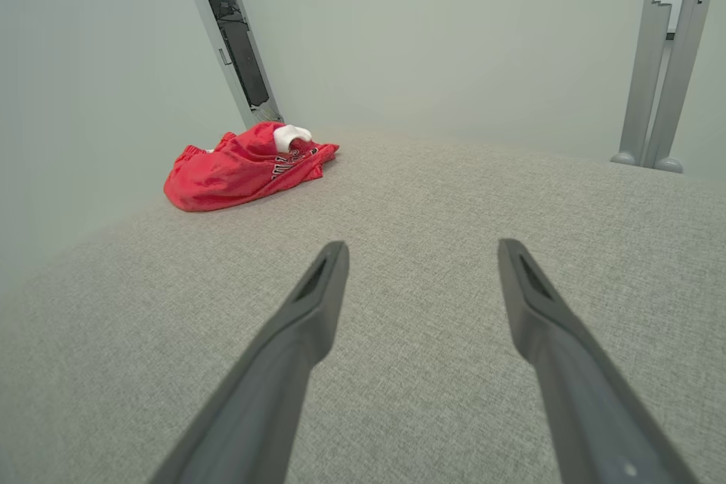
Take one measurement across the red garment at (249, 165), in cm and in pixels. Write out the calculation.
True span ≈ 6.6 cm
Opposite edges: (240, 135), (260, 197)
Span in the image = √((260 - 240)² + (197 - 135)²) = 65 px
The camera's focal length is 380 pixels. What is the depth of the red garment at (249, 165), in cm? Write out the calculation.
Distance from the camera = focal length · true span / span in the image = 380 · 6.6 / 65 = 38.6 cm
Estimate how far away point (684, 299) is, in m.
0.209
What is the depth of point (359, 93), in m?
0.941
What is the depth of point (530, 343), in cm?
8.5
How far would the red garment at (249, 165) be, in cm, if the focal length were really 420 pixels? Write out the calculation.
Distance from the camera = focal length · true span / span in the image = 420 · 6.6 / 65 = 42.6 cm
